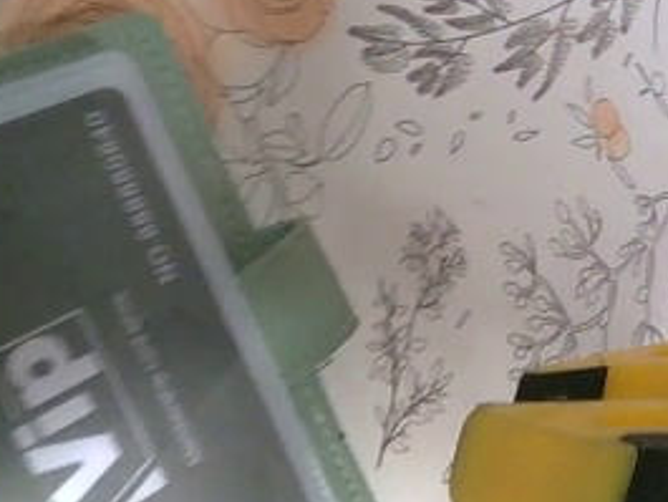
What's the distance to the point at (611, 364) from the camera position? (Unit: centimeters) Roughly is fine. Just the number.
16

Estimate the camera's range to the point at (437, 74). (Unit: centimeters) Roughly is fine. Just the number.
22

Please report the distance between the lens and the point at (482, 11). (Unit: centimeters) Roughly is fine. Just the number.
23

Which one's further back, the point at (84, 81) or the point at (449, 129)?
point at (449, 129)

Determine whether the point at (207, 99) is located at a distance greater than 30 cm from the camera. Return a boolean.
False

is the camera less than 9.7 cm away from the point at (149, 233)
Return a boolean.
False

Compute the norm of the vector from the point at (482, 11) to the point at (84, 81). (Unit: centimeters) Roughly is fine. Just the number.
11

